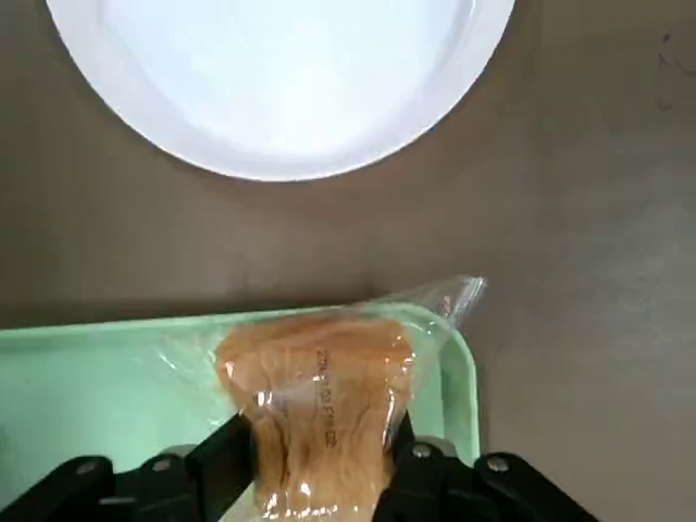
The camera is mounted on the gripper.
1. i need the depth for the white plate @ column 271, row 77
180 mm
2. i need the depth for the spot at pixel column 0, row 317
196 mm
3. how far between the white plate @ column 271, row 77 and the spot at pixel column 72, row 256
122 mm
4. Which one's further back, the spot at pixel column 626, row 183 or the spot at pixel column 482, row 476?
The spot at pixel column 626, row 183
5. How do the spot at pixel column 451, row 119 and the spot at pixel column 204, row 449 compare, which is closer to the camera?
The spot at pixel column 204, row 449
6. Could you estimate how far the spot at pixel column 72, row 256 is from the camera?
193 mm
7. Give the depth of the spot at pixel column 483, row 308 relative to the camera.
192 mm
